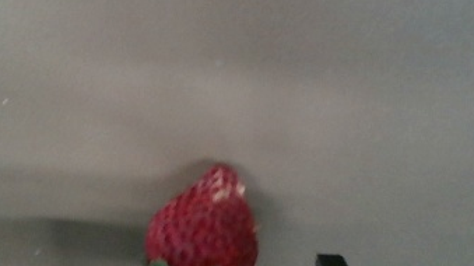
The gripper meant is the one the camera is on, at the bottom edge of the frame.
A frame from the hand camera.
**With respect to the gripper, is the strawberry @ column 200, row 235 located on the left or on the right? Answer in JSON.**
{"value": "right"}

